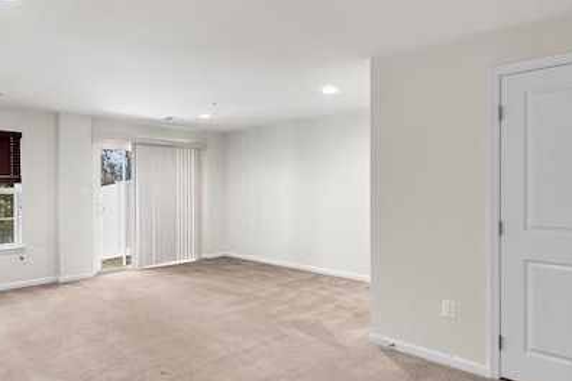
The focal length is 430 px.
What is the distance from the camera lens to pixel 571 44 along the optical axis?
9.30 ft

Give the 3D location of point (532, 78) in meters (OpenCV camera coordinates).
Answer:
(1.58, -0.73, 2.96)

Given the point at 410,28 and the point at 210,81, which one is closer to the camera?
the point at 410,28

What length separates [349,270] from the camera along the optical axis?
6.44 metres

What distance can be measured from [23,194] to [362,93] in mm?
4546

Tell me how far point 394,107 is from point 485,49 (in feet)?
2.44

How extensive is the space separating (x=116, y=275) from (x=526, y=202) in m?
5.36

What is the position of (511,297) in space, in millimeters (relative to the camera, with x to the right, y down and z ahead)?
(1483, 704, 3095)

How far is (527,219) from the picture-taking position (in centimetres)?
303

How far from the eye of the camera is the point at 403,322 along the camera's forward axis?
3586 mm

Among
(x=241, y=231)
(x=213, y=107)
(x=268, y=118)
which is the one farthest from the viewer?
(x=241, y=231)

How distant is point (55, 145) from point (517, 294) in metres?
5.62

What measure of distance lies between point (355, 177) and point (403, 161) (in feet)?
9.22

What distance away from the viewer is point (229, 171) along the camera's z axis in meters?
8.16

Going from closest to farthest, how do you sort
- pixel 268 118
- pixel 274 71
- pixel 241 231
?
pixel 274 71 < pixel 268 118 < pixel 241 231

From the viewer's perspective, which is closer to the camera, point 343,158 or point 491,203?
point 491,203

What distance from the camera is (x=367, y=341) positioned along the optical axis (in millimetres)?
3832

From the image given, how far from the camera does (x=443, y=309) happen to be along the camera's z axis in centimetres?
337

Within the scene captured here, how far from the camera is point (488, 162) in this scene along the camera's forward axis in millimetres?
3123

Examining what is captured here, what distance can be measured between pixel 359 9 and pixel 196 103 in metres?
3.16

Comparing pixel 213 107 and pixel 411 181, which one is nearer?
pixel 411 181

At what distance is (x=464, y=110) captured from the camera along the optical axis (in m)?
3.24

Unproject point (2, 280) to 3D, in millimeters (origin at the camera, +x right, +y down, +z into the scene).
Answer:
(-3674, 1159, 5295)
